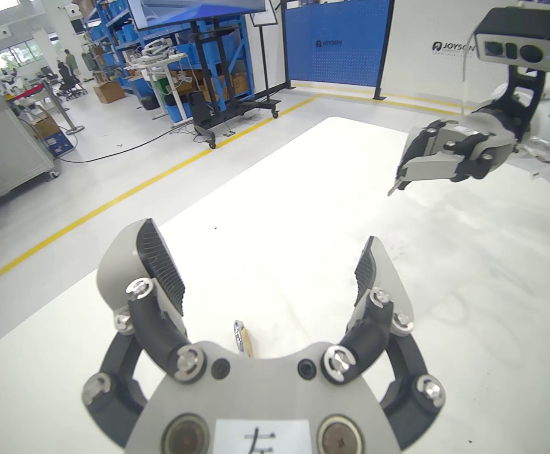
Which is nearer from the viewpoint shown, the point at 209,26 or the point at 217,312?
the point at 217,312

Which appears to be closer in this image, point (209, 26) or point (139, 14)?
point (139, 14)

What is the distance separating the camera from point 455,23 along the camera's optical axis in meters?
1.657

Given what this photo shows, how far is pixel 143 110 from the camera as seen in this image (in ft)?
11.153

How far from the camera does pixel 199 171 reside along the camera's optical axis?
1.847m

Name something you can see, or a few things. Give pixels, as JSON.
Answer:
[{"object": "padlock", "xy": [241, 337]}]

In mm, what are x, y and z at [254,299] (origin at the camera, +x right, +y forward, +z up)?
(-18, 281, -99)

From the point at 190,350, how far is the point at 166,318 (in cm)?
1.8

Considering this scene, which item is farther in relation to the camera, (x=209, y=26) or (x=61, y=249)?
(x=209, y=26)

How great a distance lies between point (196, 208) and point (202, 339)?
25.5 cm

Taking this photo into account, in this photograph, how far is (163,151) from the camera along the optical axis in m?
2.204

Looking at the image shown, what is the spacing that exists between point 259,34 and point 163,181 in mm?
2291

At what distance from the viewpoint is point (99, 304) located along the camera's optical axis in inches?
11.55

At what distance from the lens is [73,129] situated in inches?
123.00

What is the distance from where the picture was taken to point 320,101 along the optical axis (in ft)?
9.135

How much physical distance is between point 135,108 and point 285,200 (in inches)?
176.14

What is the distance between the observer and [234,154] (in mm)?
2005

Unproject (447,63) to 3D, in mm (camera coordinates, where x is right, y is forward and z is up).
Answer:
(1864, 1915, 1697)
